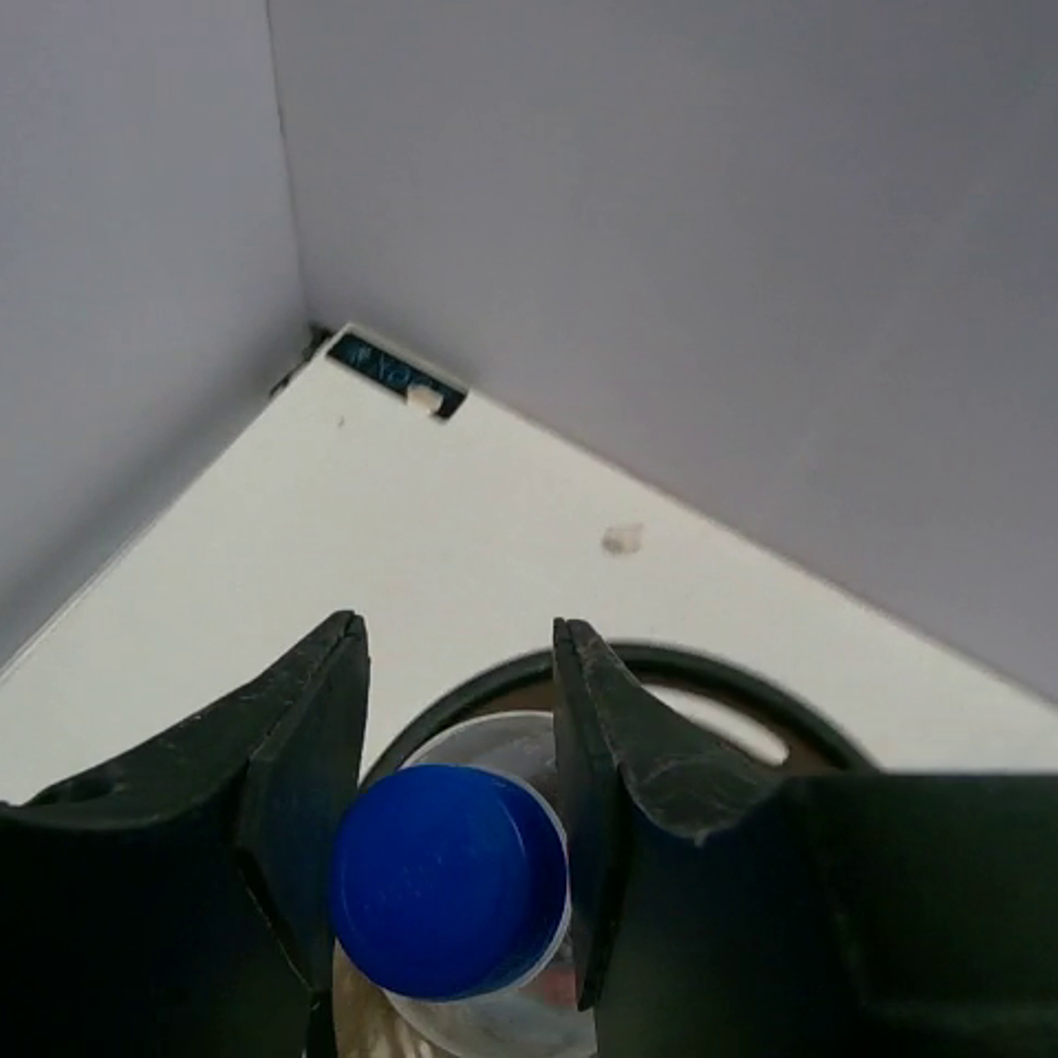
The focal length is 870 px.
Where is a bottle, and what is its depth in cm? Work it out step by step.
Location: (448, 891)
Edge pixels: (331, 913), (567, 882)
Size in pixels = √((567 − 331)² + (913 − 882)²) = 238 px
True size ≈ 2.8 cm
Depth = focal length × true size ÷ size in pixels = 870 × 2.8 ÷ 238 = 10.2 cm
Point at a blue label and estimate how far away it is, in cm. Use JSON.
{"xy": [355, 351], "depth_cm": 65.0}
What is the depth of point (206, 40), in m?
0.451
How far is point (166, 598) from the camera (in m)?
0.545
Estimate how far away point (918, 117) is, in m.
0.348
